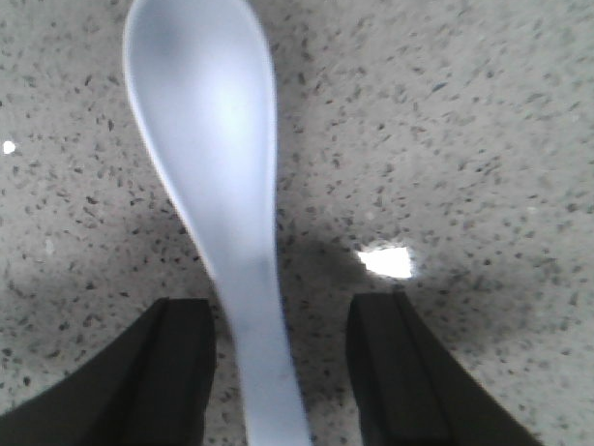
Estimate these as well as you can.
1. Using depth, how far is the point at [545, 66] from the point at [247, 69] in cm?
Somewhere around 8.2 cm.
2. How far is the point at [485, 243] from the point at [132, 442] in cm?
Approximately 10.4 cm.
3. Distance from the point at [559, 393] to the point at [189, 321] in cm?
roughly 10.9 cm
